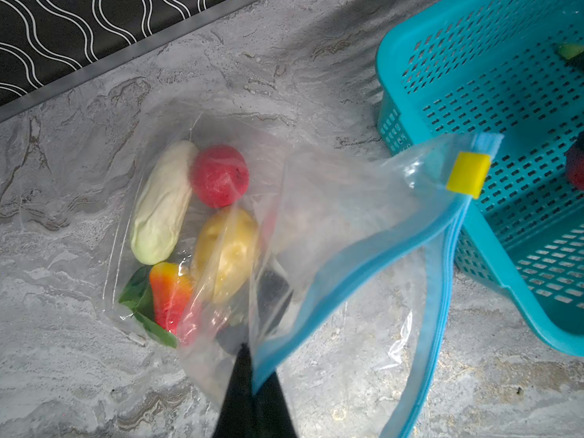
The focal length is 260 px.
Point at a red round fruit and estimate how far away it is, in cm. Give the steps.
Position in the image: (219, 175)
Opposite edges: (191, 186), (247, 166)
Size in the image = sqrt((247 - 191)**2 + (186 - 166)**2) = 59 px
True size ~ 6.1 cm
Depth = focal length * true size / size in the image = 260 * 6.1 / 59 = 26.9 cm
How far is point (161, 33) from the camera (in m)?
0.36
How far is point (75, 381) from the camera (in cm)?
28.9
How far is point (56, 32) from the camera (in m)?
0.31
